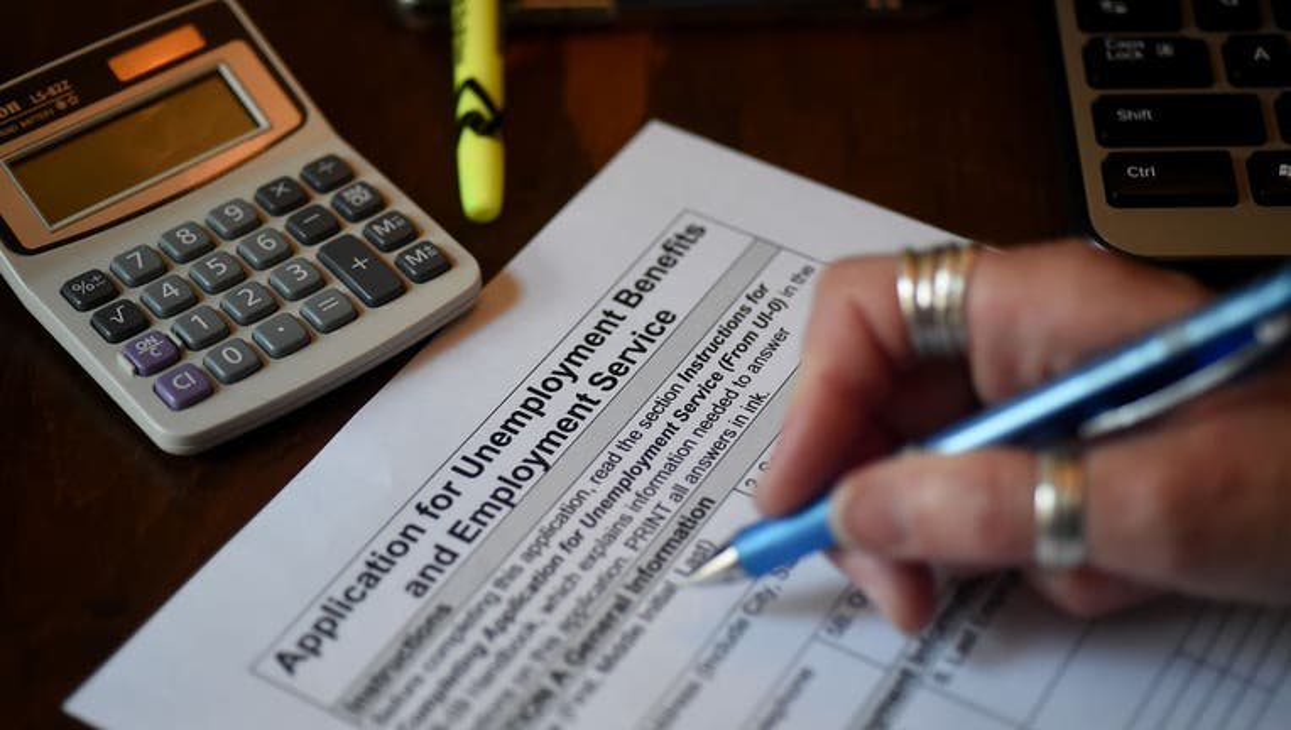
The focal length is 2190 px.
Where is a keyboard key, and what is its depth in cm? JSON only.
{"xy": [1178, 120], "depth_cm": 50.3}
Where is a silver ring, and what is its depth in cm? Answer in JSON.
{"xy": [1060, 511], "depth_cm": 39.2}
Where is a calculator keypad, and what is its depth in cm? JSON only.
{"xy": [254, 281], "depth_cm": 48.9}
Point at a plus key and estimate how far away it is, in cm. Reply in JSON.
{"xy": [360, 271], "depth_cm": 49.1}
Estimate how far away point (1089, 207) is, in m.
0.496
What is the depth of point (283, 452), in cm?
47.5
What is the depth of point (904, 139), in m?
0.534
